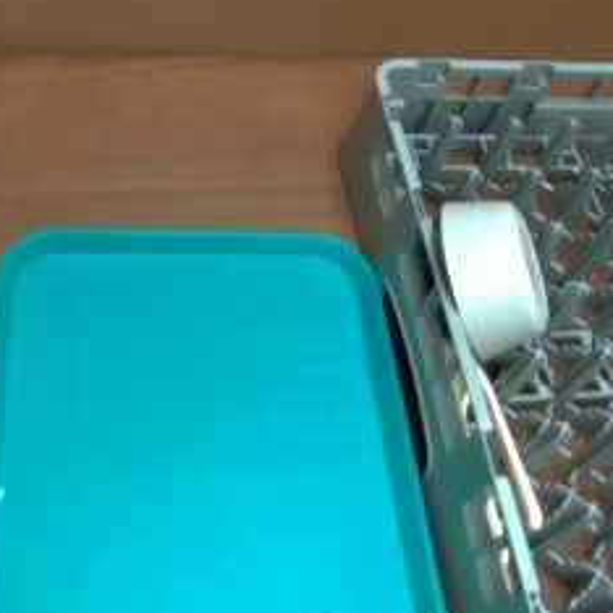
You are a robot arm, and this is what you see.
Q1. For a 10cm opening, is the white cup near 496,284 narrow enough?
A1. yep

Q2. What is the true length of the white cup near 496,284, not its size in pixels?
A2. 10.4cm

